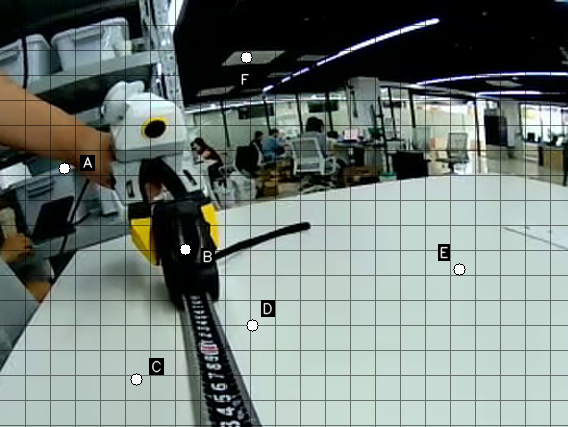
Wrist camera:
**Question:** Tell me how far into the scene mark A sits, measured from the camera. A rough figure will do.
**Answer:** 116 centimetres

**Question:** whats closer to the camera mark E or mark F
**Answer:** Mark E

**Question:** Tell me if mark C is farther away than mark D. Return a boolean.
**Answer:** False

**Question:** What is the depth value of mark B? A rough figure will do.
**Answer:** 28 centimetres

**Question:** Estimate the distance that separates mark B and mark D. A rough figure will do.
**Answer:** 9 centimetres

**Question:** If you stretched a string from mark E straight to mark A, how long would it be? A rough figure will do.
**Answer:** 132 centimetres

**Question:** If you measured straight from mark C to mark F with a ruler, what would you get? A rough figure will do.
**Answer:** 581 centimetres

